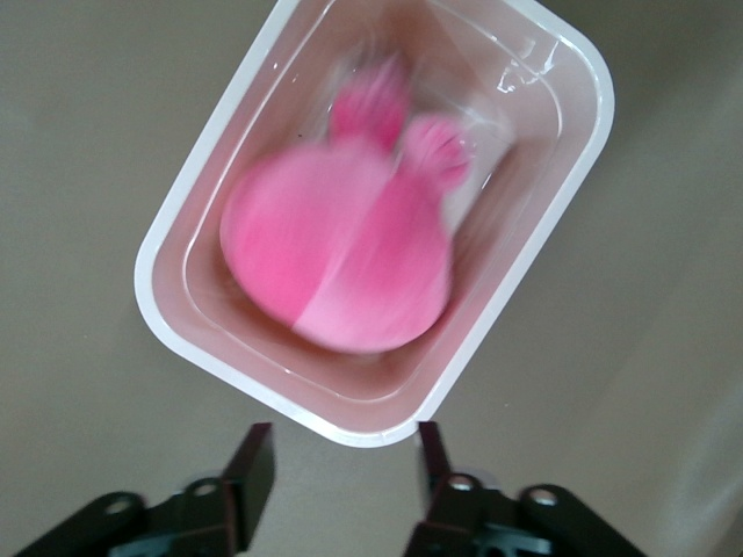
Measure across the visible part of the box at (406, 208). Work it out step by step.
Physical size: about 23.5 cm
Edge pixels: (222, 97), (521, 277)
Size in pixels = sqrt((521 - 222)^2 + (277 - 97)^2) = 349 px
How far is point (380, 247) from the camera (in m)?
0.336
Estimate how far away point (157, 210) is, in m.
0.439
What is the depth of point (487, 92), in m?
0.419
